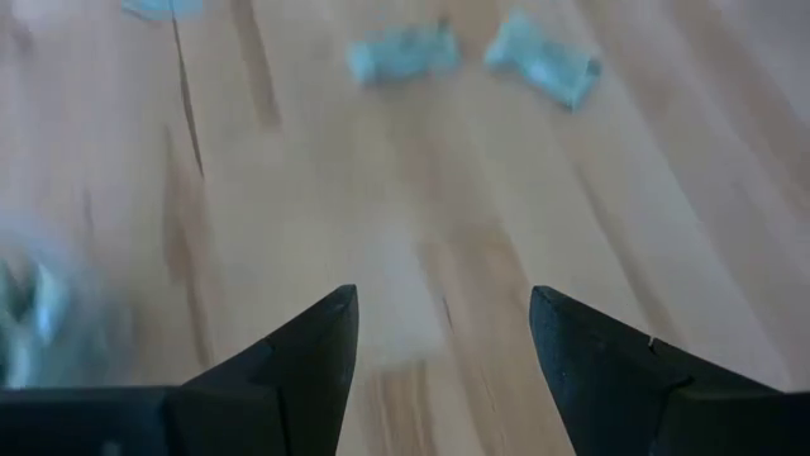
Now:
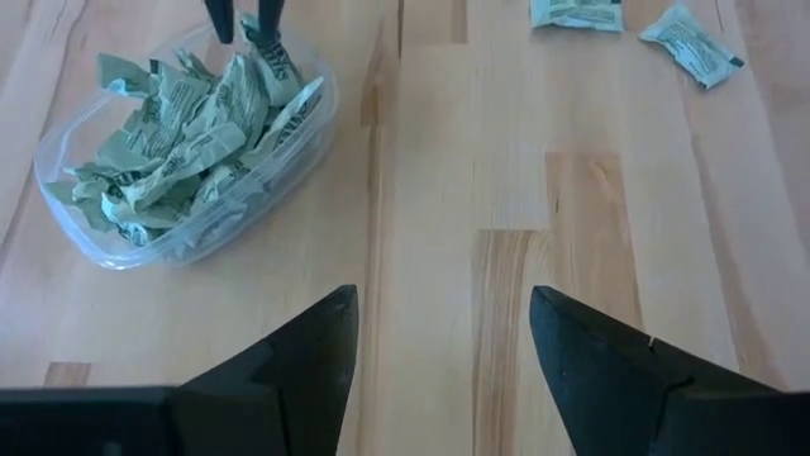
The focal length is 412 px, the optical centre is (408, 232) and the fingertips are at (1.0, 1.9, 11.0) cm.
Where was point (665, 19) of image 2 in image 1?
[503, 37]
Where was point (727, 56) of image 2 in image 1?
[582, 64]
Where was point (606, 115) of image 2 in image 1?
[472, 172]
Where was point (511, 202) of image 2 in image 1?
[391, 322]
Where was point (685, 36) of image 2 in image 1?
[531, 49]
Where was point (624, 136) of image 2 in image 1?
[499, 193]
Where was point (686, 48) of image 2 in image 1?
[536, 65]
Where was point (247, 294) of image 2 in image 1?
out of view
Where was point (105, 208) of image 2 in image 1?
out of view
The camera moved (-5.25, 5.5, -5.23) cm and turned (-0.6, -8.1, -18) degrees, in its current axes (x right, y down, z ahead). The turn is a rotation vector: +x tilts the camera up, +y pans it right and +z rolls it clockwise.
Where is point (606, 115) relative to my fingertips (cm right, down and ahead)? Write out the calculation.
Same point in image 1: (472, 172)
Lens distortion: small
Corrected for the turn = (472, 172) rotated by (0.6, 8.1, 18) degrees = (550, 198)
Disparity in y = 198 − 115 = 83 px
Pixels from centre = 198 − 232 = -34 px
Depth = (focal length × move down − pixels from centre × move ahead) ÷ disparity = (412 × 5.5 − (-34) × (-5.23)) ÷ 83 = (2266 − 177.82) ÷ 83 = 2088.18 ÷ 83 = 25.2 cm
Right of the camera = (x − centre x) × depth ÷ focal length = (606 − 408) × 25.2 ÷ 412 = 12.1 cm
Down from the camera = (y − centre y) × depth ÷ focal length = (115 − 232) × 25.2 ÷ 412 = -7.2 cm
Offset = (right, down, depth) − fingertips = (12.1, -7.2, 25.2) − (1.0, 1.9, 11.0) = (11.1, -9.1, 14.2) cm
Between the fingers? no
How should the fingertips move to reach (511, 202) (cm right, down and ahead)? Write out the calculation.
Same point in image 1: (391, 322)
Lens distortion: small
Corrected for the turn = (391, 322) rotated by (0.6, 8.1, 18) degrees = (422, 317)
Disparity in y = 317 − 202 = 115 px
Pixels from centre = 317 − 232 = 85 px
Depth = (focal length × move down − pixels from centre × move ahead) ÷ disparity = (412 × 5.5 − 85 × (-5.23)) ÷ 115 = (2266 − (-444.55)) ÷ 115 = 2710.55 ÷ 115 = 23.6 cm
Right of the camera = (x − centre x) × depth ÷ focal length = (511 − 408) × 23.6 ÷ 412 = 5.9 cm
Down from the camera = (y − centre y) × depth ÷ focal length = (202 − 232) × 23.6 ÷ 412 = -1.7 cm
Offset = (right, down, depth) − fingertips = (5.9, -1.7, 23.6) − (1.0, 1.9, 11.0) = (4.9, -3.6, 12.6) cm
Between the fingers? no
